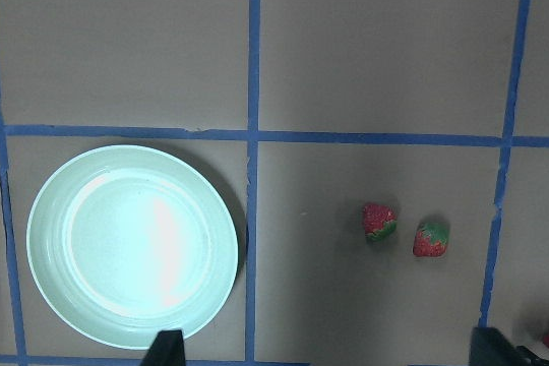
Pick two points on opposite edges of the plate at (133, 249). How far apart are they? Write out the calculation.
Physical size ≈ 19.8 cm
Opposite edges: (31, 272), (231, 219)
Apparent size = √((231 - 31)² + (272 - 219)²) = 207 px
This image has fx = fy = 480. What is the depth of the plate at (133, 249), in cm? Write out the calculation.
Depth = focal length · physical size / apparent size = 480 · 19.8 / 207 = 45.9 cm
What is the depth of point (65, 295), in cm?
46.7
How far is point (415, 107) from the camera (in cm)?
43.8
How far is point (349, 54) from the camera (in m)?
0.428
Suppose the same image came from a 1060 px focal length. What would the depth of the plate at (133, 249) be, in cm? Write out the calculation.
Depth = focal length · physical size / apparent size = 1060 · 19.8 / 207 = 101.4 cm
